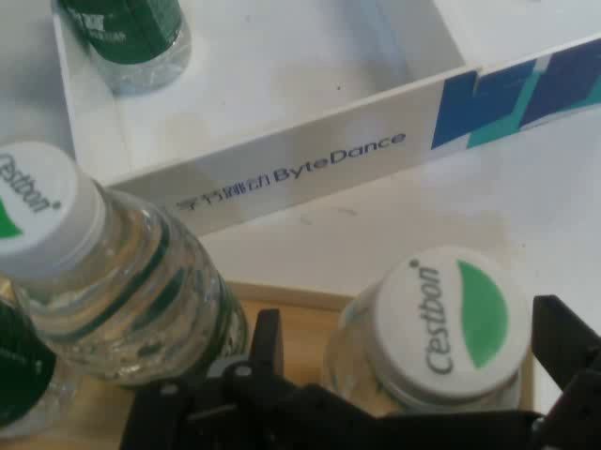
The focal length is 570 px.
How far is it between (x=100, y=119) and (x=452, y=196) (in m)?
0.21

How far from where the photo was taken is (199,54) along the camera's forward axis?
15.55 inches

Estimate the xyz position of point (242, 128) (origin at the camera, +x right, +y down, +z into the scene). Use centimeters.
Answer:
(-3.8, -6.2, 36.8)

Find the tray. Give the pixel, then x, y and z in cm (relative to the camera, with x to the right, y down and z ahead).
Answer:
[301,315], at (0.0, 5.1, 31.6)

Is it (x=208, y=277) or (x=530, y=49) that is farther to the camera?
(x=530, y=49)

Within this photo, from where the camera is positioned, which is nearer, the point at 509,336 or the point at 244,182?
the point at 509,336

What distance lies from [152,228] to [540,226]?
23.4cm

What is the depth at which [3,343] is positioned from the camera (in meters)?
0.25

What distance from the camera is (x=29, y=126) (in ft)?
1.27

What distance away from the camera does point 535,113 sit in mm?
339

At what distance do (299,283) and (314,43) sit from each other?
17.1cm

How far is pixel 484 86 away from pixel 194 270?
7.20 inches

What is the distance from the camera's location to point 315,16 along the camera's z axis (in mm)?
400

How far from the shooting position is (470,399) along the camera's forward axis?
133 mm

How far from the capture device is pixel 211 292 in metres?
0.22

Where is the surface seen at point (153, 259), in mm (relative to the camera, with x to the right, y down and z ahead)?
(-46, 11, 179)

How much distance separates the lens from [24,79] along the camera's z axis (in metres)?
0.40
